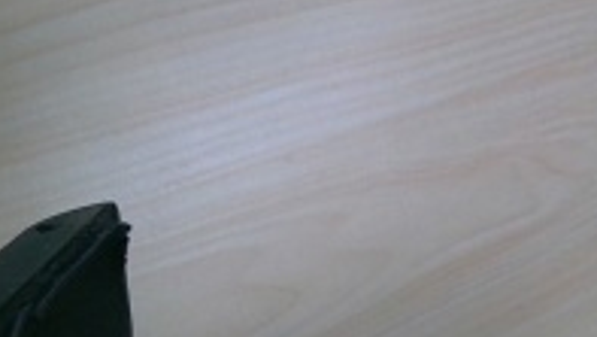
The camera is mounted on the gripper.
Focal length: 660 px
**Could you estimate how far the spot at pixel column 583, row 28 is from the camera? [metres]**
0.305m

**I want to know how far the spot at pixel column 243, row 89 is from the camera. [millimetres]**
266mm

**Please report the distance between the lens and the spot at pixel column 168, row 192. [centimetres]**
25.2cm

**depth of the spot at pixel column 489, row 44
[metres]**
0.293m

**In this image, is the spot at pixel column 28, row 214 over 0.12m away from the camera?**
yes

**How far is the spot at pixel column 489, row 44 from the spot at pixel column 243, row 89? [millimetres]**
113mm

